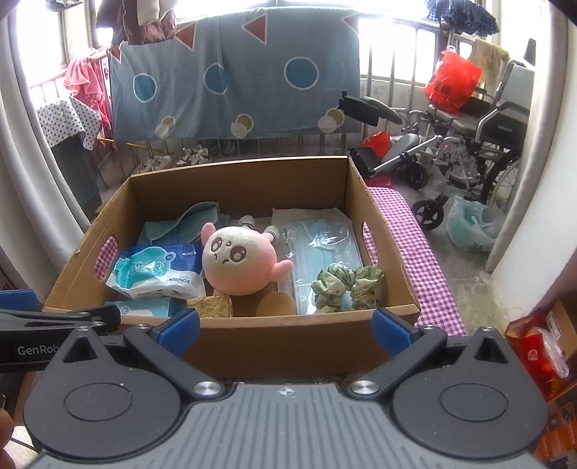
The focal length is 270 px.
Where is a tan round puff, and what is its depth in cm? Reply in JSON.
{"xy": [276, 305], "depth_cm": 30.4}
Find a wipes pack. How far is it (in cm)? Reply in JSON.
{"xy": [159, 276], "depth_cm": 30.7}
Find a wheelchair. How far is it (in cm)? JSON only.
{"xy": [469, 144], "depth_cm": 81.6}
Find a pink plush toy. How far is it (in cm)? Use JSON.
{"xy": [236, 258], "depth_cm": 29.3}
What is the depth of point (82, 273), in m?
0.257
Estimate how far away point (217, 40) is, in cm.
118.8
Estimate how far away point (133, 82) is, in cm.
133.4
